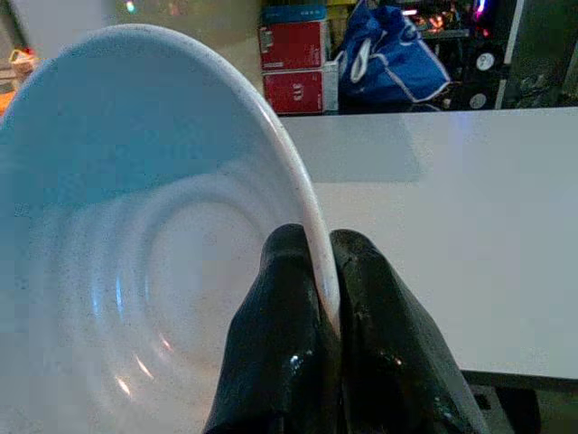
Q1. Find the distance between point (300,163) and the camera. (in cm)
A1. around 6.9 cm

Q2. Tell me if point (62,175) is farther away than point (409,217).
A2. no

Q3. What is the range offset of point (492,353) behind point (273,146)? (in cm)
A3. around 19.2 cm

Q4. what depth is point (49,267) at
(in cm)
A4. around 14.3 cm

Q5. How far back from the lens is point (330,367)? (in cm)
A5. around 6.2 cm

